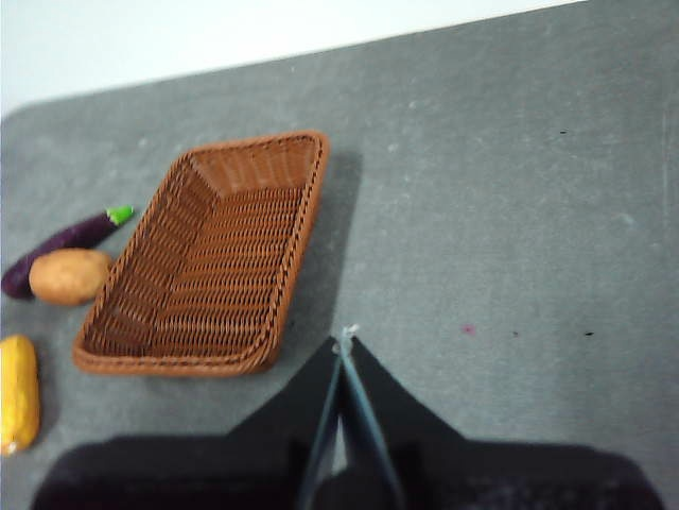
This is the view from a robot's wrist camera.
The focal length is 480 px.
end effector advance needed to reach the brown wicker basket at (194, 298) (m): 0.323
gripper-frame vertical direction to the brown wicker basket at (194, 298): down
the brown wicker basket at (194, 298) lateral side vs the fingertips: left
